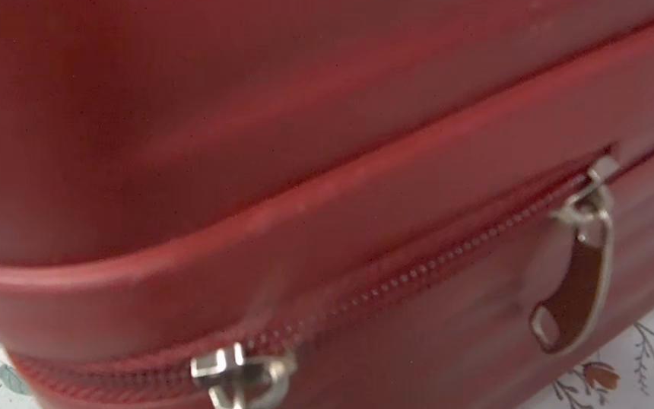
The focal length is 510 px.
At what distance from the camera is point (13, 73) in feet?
0.153

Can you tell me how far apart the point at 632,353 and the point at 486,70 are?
0.187 m

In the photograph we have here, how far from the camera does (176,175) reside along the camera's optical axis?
0.059 m

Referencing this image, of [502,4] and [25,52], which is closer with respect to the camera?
[25,52]

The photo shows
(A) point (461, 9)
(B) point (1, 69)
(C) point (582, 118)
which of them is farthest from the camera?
(C) point (582, 118)

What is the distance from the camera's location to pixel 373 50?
0.065 metres

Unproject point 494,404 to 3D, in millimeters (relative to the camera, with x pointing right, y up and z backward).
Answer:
(50, -59, -174)

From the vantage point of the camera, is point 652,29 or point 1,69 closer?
point 1,69

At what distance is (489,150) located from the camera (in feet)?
0.272

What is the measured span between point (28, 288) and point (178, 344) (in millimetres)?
22

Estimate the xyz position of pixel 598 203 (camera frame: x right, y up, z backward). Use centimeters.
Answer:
(4.8, 0.0, -10.3)

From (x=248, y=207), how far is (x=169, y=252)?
1.2 cm

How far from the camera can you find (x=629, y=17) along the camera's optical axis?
8.9 centimetres

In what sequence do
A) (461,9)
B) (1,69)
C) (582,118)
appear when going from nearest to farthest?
(1,69) → (461,9) → (582,118)

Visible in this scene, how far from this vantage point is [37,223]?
5.6cm

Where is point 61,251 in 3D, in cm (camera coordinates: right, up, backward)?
(-3.3, -0.5, -5.9)

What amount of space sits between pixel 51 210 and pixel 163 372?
0.102ft

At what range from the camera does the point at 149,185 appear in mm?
58

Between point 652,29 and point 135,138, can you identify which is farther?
point 652,29

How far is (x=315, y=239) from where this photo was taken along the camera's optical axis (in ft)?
0.240

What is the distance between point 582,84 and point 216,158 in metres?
0.059

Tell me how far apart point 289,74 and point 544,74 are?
44mm

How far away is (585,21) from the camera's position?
0.083 meters
